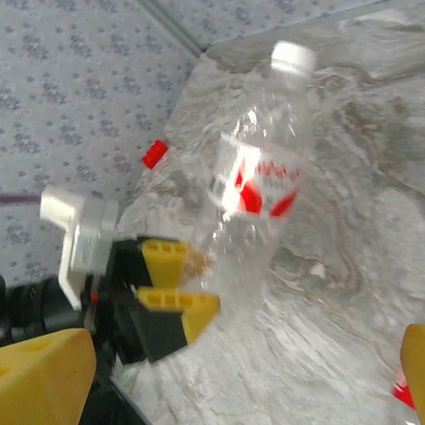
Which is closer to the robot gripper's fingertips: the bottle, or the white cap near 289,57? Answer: The bottle.
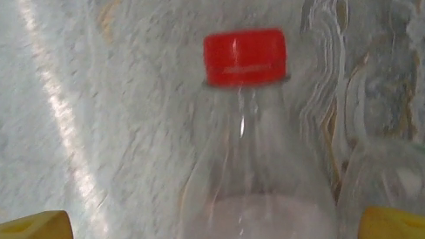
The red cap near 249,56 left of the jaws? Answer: No.
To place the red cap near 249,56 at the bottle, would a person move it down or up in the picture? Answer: Down.
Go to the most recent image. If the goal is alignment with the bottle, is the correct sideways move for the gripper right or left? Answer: Right.
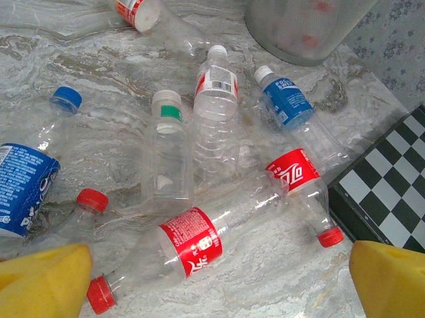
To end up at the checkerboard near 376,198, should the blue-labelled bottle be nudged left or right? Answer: Right.
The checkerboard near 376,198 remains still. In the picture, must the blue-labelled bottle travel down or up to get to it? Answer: Down.
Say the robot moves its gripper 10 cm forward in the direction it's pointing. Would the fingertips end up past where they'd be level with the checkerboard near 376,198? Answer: No.
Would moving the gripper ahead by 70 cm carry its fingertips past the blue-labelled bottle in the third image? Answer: Yes.
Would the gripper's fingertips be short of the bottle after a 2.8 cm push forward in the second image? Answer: No.
